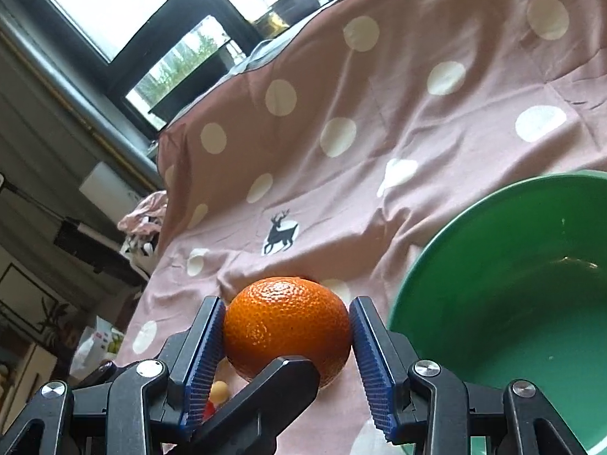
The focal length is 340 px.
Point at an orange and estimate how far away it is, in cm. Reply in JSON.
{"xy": [282, 314], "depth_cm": 10.3}
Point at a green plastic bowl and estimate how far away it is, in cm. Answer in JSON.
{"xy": [572, 285], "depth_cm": 18.2}
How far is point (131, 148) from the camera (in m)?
1.26
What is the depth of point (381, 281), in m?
0.31
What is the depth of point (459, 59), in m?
0.42
